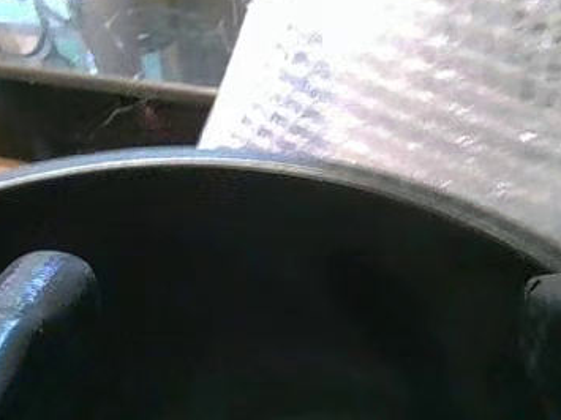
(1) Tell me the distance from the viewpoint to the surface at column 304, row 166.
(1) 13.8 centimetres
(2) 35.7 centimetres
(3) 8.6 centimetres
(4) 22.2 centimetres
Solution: 4
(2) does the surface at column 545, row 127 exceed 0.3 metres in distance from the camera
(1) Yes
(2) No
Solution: 2
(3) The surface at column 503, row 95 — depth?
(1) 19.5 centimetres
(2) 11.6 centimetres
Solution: 1
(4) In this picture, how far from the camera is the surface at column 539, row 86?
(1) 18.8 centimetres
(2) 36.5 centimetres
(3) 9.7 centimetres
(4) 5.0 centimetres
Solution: 1
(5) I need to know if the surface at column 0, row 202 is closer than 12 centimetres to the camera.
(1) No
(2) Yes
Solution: 1
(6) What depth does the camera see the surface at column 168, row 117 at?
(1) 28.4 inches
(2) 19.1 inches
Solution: 2
